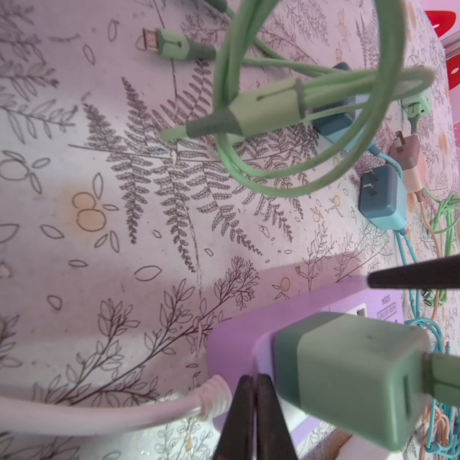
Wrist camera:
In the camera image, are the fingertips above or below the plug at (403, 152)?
below
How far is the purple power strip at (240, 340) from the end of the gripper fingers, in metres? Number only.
0.017
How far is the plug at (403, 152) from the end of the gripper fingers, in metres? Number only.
0.283
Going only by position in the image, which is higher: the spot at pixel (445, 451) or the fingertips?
the fingertips
